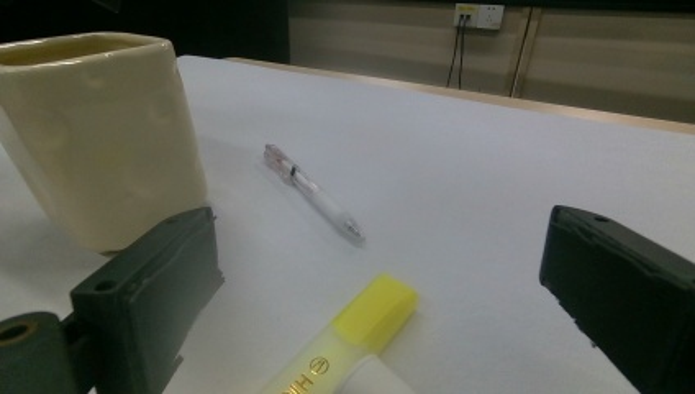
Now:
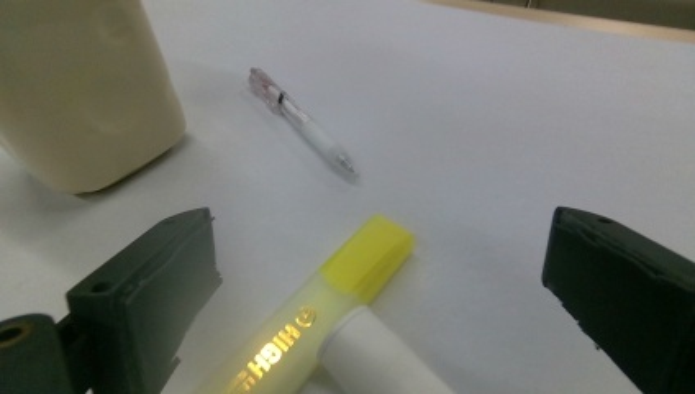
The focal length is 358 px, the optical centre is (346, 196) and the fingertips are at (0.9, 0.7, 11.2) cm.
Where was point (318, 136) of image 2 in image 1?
[327, 204]
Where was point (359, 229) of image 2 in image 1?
[367, 285]
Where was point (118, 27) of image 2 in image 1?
[164, 108]
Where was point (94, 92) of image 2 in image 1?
[135, 161]
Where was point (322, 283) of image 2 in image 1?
[333, 334]
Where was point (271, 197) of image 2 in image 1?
[283, 258]
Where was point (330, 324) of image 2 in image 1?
[342, 372]
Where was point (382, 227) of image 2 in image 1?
[388, 284]
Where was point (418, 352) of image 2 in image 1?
out of view
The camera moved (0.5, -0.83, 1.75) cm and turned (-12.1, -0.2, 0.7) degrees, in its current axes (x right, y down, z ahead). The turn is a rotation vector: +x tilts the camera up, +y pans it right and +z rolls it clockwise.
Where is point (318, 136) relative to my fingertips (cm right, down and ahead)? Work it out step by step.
Same point in image 1: (327, 204)
Lens distortion: small
Without the rotation = (327, 204) rotated by (12.1, 0.2, -0.7) degrees = (328, 128)
Parallax in x = 328 − 318 = 10 px
Pixels from centre = 328 − 346 = -18 px
Depth = (focal length × move right − pixels from centre × move ahead) / parallax = (358 × 0.5 − (-18) × 1.75) / 10 = (179 − (-31.5)) / 10 = 210.5 / 10 = 21.1 cm
Right of the camera = (x − centre x) × depth / focal length = (318 − 346) × 21.1 / 358 = -1.7 cm
Down from the camera = (y − centre y) × depth / focal length = (136 − 196) × 21.1 / 358 = -3.5 cm
Offset = (right, down, depth) − fingertips = (-1.7, -3.5, 21.1) − (0.9, 0.7, 11.2) = (-2.6, -4.2, 9.9) cm
Would the fingertips close on that exact spot? no
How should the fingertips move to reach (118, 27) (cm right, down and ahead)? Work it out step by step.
Same point in image 1: (164, 108)
Lens distortion: small
Without the rotation = (164, 108) rotated by (12.1, 0.2, -0.7) degrees = (150, 25)
Parallax in x = 150 − 118 = 32 px
Pixels from centre = 150 − 346 = -196 px
Depth = (focal length × move right − pixels from centre × move ahead) / parallax = (358 × 0.5 − (-196) × 1.75) / 32 = (179 − (-343)) / 32 = 522 / 32 = 16.3 cm
Right of the camera ≈ -10.5 cm
Down from the camera ≈ -7.8 cm
Offset = (right, down, depth) − fingertips = (-10.5, -7.8, 16.3) − (0.9, 0.7, 11.2) = (-11.4, -8.5, 5.1) cm
Would the fingertips close on that exact spot? no
